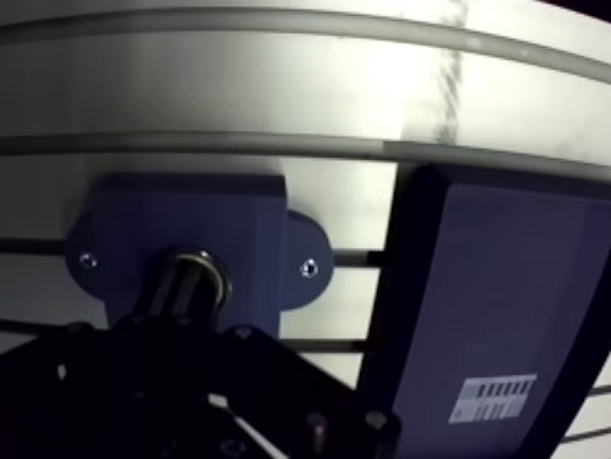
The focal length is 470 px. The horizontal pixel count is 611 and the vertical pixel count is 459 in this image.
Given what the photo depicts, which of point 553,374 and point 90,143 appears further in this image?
point 553,374

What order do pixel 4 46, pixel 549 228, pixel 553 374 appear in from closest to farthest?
pixel 4 46 → pixel 549 228 → pixel 553 374

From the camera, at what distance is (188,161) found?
18.4 cm

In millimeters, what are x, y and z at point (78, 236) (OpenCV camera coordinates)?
(-97, 3, 185)

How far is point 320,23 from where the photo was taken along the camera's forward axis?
0.17 meters

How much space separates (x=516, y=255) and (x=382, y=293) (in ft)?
0.22

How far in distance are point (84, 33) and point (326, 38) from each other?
3.84 inches

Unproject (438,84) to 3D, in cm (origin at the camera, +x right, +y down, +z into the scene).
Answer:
(5.5, -5.9, 17.9)

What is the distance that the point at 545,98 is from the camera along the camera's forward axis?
18.3 cm

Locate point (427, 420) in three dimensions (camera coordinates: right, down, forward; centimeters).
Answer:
(7.3, 11.0, 25.0)

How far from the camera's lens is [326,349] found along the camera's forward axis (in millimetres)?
233

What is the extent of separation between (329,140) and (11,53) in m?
0.14

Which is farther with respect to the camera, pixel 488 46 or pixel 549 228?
pixel 549 228

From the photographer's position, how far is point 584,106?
18.5cm

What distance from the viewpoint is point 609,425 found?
289 millimetres

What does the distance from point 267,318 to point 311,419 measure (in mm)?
94

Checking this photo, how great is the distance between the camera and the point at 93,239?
0.18 meters

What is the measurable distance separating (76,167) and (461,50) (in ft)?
0.55

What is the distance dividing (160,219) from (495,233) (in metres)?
0.15

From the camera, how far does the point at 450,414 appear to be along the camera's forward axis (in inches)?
9.82

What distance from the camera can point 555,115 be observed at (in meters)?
0.19

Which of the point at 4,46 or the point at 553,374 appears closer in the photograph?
the point at 4,46

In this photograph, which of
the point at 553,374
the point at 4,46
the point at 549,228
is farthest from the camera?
the point at 553,374
